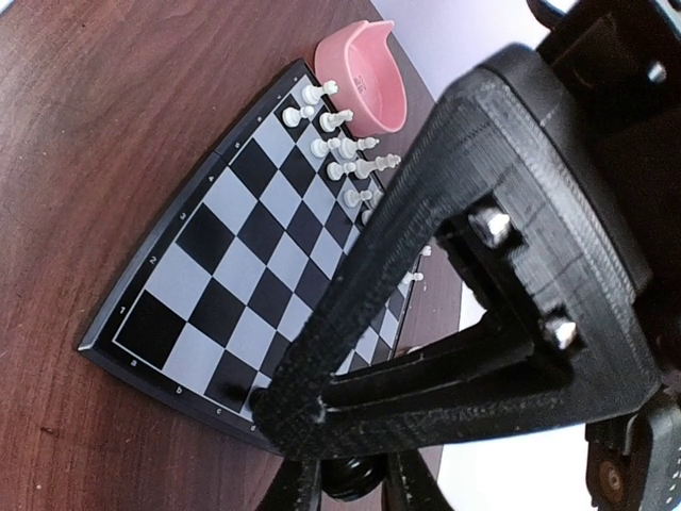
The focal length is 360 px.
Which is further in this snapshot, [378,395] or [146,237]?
[146,237]

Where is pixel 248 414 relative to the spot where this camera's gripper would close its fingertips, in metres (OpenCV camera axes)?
(-0.065, 0.051, 0.120)

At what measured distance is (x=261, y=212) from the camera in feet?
0.783

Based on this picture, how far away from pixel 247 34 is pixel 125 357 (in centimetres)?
25.5

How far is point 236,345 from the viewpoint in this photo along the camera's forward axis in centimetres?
21.2

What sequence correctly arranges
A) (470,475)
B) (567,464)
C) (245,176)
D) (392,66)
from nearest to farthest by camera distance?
(245,176) < (392,66) < (567,464) < (470,475)

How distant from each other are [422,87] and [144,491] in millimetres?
648

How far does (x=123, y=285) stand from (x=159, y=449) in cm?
10.1

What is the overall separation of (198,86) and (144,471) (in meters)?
0.248

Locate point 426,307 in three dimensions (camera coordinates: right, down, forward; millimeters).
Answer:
(113, 77, 496)

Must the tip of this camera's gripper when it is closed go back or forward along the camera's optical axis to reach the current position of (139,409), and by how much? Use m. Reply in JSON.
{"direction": "forward", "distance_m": 0.076}

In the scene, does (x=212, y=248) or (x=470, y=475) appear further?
(x=470, y=475)

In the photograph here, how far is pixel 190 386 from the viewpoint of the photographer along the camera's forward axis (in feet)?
0.595

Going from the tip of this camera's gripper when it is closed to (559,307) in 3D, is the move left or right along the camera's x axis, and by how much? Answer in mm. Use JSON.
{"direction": "right", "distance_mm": 33}

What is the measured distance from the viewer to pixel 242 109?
249mm

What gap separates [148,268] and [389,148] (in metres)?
0.344

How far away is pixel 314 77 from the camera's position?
0.975ft

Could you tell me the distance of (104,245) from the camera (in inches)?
6.40

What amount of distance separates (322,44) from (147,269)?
282mm

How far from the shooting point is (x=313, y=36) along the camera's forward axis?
32.7 cm

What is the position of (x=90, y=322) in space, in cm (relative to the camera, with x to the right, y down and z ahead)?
(-13.1, 3.6, 15.2)

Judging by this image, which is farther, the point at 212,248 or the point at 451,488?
the point at 451,488

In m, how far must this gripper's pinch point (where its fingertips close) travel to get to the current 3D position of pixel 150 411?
0.145

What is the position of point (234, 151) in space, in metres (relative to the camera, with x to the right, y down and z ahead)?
(-0.073, -0.066, 0.223)

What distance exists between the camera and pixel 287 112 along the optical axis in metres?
0.259

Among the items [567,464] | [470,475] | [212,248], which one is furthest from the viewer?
[470,475]

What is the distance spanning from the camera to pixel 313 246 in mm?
280
